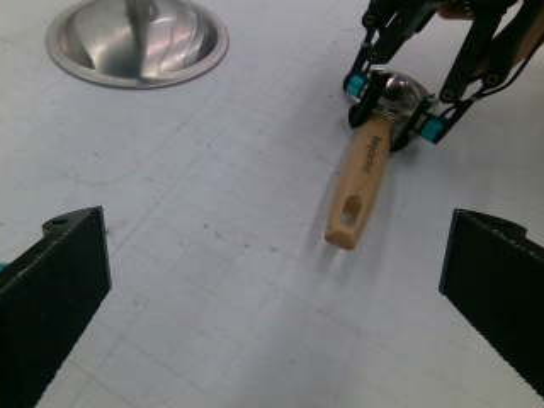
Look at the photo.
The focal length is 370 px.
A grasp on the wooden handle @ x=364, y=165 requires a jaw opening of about 2.2 centimetres.
